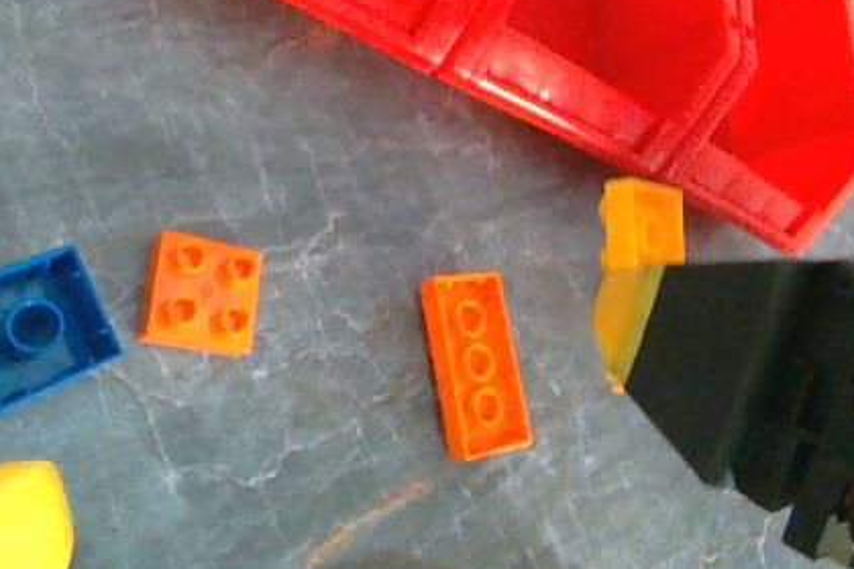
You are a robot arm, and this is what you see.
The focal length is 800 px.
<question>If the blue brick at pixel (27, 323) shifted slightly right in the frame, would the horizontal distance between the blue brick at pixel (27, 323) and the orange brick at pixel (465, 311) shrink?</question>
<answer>yes</answer>
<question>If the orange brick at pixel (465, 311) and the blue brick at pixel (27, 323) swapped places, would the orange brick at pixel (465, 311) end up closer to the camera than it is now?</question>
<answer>yes</answer>
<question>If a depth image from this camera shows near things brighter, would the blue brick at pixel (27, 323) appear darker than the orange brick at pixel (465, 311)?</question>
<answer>no</answer>
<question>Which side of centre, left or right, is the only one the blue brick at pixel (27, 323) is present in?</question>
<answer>left</answer>
